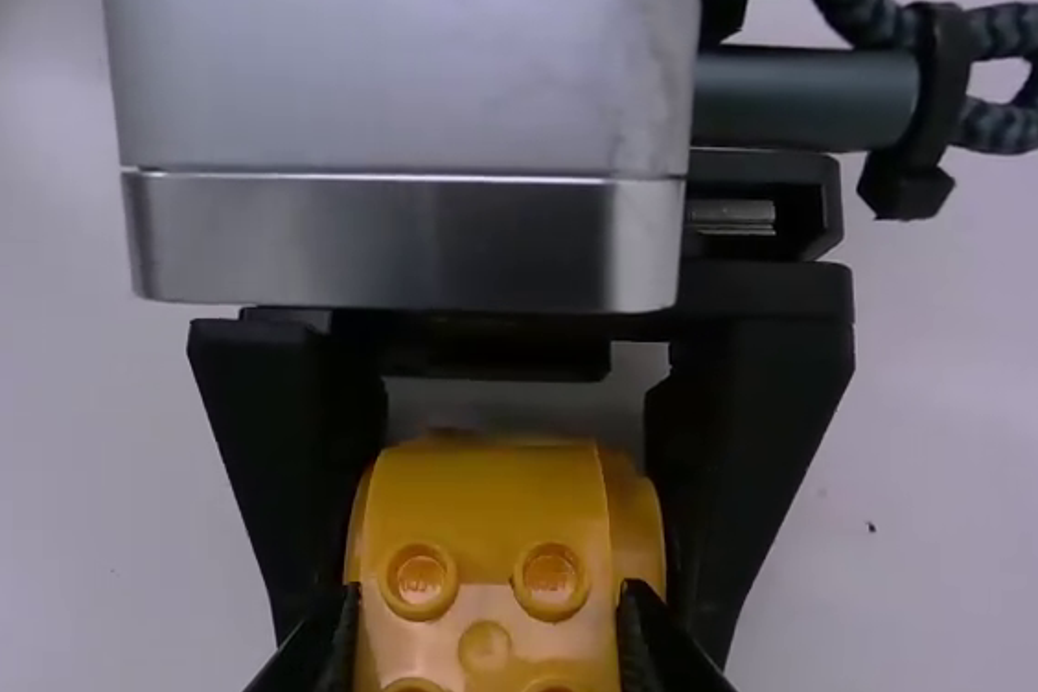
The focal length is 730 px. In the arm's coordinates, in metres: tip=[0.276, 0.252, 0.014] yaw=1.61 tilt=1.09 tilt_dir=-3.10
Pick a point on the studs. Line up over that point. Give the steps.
Studs: at (551, 580)
Going straight down, the gripper lands at: (491, 626)
Gap right in the picture ≈ 0.008 m
Gap up in the picture ≈ 0.004 m
Picture right, in the arm's axes = (cos(yaw), sin(yaw)) = (cos(1.61), sin(1.61)) = (-0.039, 0.999)
Picture up, in the arm's axes = (-sin(yaw), cos(yaw)) = (-0.999, -0.039)
Move = gap right × picture right + gap up × picture up = 0.008 × (-0.039, 0.999) + 0.004 × (-0.999, -0.039) = (-0.004, 0.008) m
New position = tip + move = (0.276, 0.252) + (-0.004, 0.008) = (0.272, 0.260) m
Distance to move = √((-0.004)² + 0.008²) = 0.009 m
Lined up already (within 0.02 m)? 0.009 < 0.02, so yes
